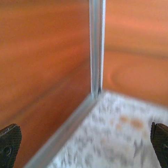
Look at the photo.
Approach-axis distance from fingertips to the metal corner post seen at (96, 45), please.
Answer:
That'd be 42.7 cm.
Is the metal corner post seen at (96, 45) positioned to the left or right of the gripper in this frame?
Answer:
Looks like right.
